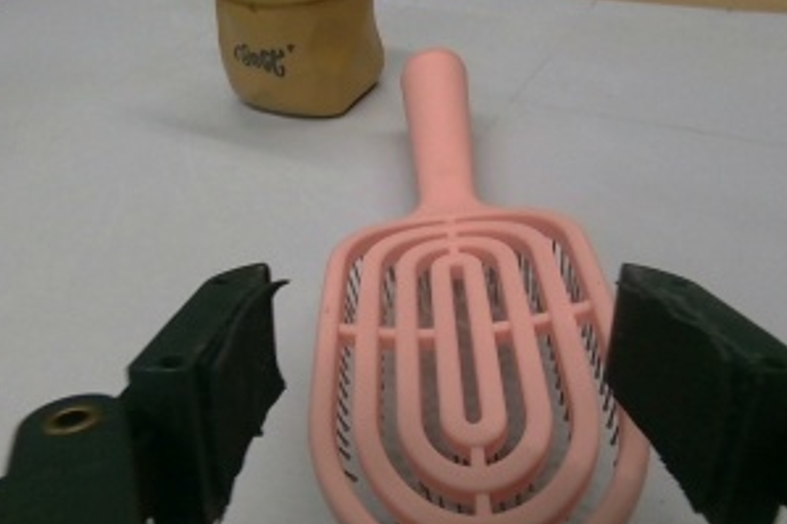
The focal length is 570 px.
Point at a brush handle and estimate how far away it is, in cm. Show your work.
Position in the image: (432, 77)
Edge pixels: (410, 134), (470, 127)
Span in pixels = √((470 - 410)² + (134 - 127)²) = 60 px
Actual span ≈ 2.3 cm
Distance from the camera = focal length × actual span / span in pixels = 570 × 2.3 / 60 = 21.9 cm
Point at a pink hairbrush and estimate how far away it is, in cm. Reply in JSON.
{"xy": [469, 419], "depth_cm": 13.2}
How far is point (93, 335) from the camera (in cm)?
19.9
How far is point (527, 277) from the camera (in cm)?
15.7
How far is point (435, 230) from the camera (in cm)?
17.7
